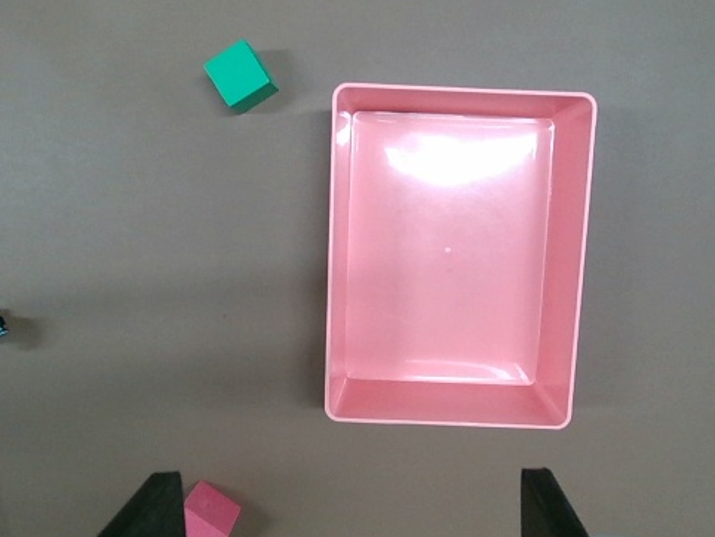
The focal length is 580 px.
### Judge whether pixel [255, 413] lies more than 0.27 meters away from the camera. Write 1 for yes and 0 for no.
1

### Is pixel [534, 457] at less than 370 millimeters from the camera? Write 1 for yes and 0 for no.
0

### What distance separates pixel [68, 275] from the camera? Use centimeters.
about 67.0 centimeters

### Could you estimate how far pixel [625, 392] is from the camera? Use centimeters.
about 64.2 centimeters

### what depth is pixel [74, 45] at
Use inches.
about 25.0 inches

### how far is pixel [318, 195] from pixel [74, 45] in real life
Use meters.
about 0.307 meters

